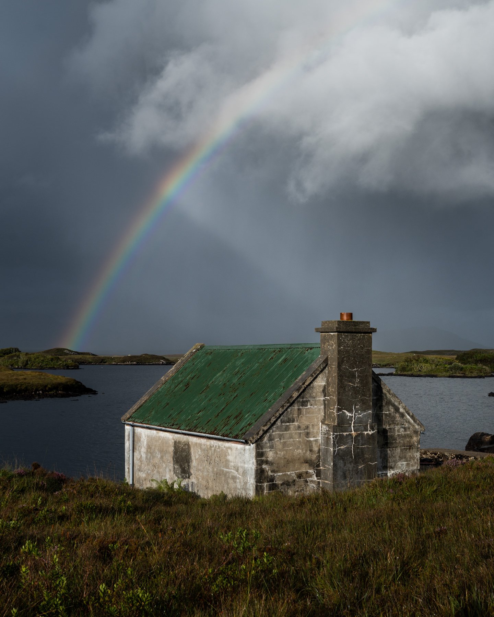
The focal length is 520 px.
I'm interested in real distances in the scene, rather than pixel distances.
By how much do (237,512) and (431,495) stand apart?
410cm

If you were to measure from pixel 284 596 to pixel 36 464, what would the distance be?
44.9 feet

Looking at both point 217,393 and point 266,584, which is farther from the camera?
point 217,393

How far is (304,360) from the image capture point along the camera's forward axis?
57.8 feet

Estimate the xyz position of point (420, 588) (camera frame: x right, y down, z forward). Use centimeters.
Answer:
(181, 291, 543)

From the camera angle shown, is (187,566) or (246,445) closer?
(187,566)

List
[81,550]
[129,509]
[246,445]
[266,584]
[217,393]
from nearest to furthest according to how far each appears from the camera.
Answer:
[266,584] < [81,550] < [129,509] < [246,445] < [217,393]

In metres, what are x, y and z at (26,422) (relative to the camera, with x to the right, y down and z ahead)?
(-30.55, 15.74, 72.25)

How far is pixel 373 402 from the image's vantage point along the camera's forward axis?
17812 mm

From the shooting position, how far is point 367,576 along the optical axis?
6027 millimetres

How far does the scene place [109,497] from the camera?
1284 centimetres

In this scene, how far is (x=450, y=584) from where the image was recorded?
5320mm

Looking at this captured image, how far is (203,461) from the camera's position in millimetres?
17438

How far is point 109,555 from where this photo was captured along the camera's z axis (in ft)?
24.0

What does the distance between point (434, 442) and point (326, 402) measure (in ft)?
137

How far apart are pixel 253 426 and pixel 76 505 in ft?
19.6

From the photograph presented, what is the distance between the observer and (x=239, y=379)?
64.3 ft

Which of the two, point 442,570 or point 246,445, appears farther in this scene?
point 246,445

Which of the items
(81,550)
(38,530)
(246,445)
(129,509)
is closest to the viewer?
(81,550)

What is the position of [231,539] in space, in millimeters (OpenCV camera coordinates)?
(-234, 3463, 7824)

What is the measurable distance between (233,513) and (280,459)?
14.8 feet

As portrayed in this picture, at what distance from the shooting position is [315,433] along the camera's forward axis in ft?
53.2

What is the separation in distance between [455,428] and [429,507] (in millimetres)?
58775
